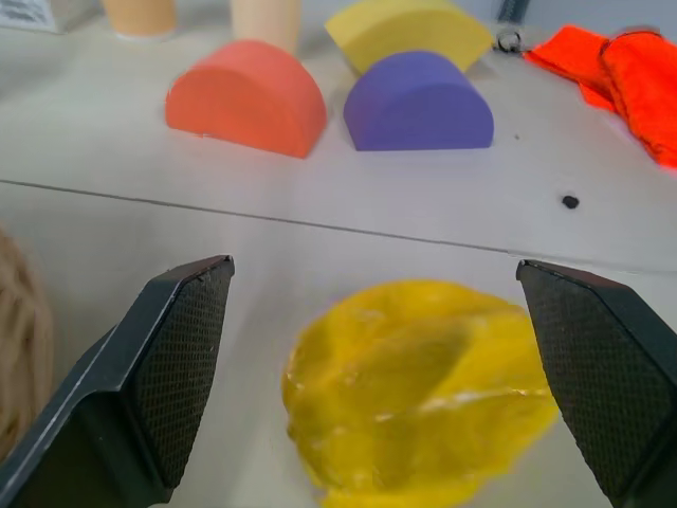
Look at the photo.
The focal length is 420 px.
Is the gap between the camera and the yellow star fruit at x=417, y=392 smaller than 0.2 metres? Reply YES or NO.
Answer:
YES
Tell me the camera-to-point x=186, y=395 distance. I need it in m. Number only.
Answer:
0.072
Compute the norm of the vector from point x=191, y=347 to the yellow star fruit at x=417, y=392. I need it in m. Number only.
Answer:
0.065
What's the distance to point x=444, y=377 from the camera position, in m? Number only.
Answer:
0.114
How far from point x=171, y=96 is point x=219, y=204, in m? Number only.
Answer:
0.085
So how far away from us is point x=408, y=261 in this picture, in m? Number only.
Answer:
0.204
